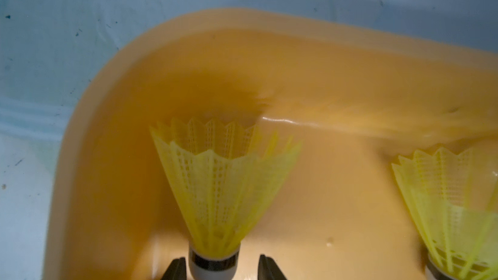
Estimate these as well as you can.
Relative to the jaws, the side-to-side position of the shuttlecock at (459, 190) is 131 millimeters right.
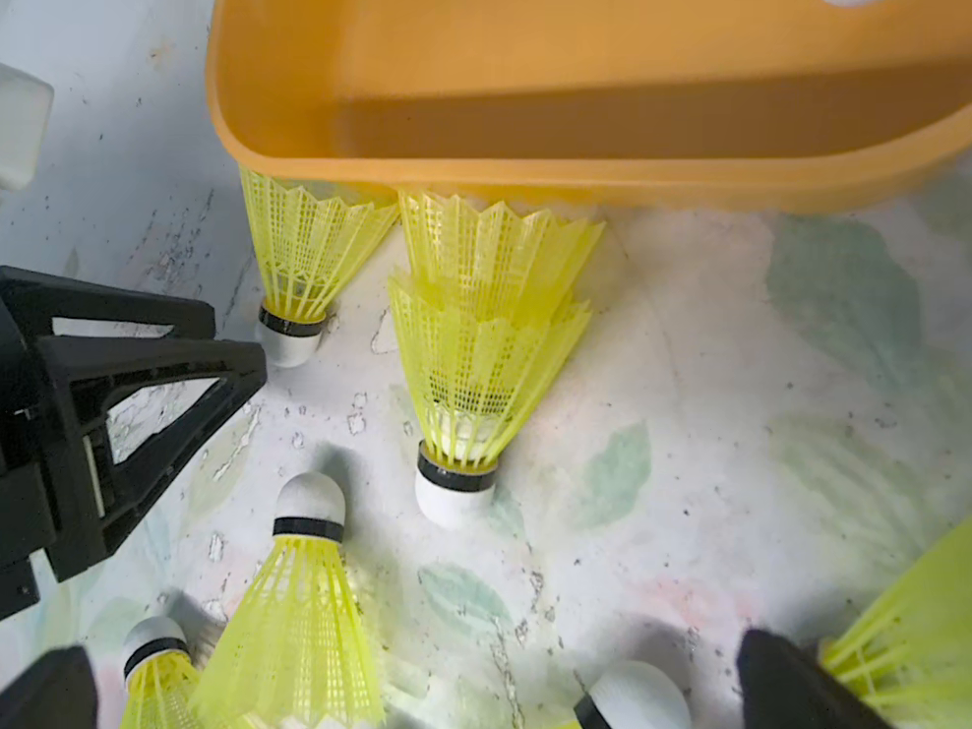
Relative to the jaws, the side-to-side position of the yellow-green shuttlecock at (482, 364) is 24 millimeters right.
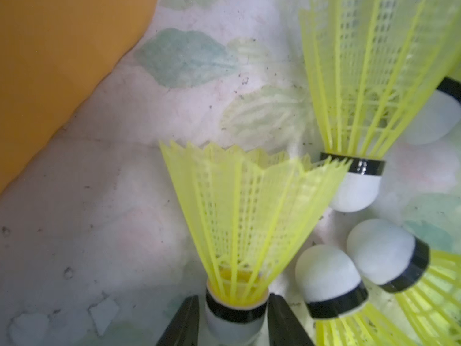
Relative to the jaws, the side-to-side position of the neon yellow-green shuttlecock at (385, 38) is 55 millimeters right.
